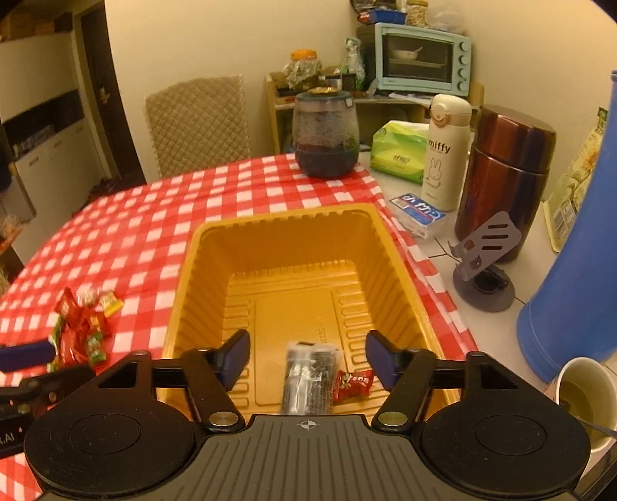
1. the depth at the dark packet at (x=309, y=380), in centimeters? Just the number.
22.2
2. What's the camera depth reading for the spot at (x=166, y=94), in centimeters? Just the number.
91.6
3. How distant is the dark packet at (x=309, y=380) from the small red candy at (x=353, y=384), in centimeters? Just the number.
3.7
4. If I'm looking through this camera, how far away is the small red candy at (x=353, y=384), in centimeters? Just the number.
22.3
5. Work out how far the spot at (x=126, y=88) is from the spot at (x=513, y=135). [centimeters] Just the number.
153.8
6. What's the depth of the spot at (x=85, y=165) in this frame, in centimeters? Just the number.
212.9
